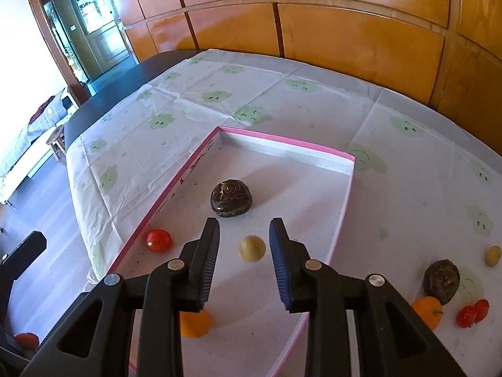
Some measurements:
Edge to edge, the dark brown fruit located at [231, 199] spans 4.4 cm.
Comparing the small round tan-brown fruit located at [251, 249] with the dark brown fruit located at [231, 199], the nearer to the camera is the small round tan-brown fruit.
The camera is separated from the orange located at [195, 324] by 13.8 cm.
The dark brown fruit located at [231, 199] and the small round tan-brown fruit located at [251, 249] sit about 5.8 cm from each other.
